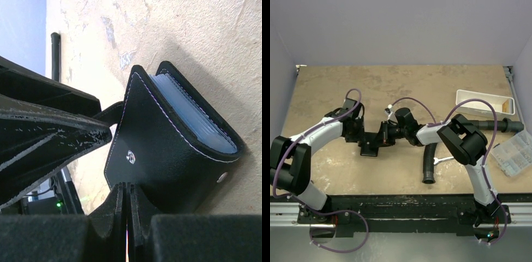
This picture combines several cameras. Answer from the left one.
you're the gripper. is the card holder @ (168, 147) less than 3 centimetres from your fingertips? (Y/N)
N

